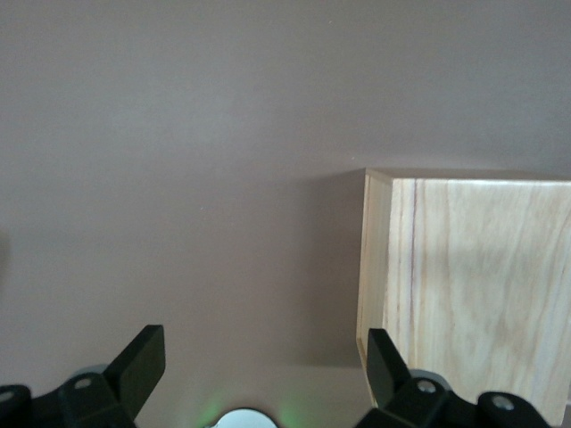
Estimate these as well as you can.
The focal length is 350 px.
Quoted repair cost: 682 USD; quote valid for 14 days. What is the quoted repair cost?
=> 682 USD
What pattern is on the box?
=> It has streaky, light wood grain.
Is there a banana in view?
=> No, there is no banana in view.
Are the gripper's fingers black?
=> Yes, they're black.
How far off is the box seen at (468, 285) from pixel (335, 396)? Use m. A rough figure will do. Reply in plain English.
=> The straight-line distance between pixel (335, 396) and the box seen at (468, 285) is 0.42 meters.
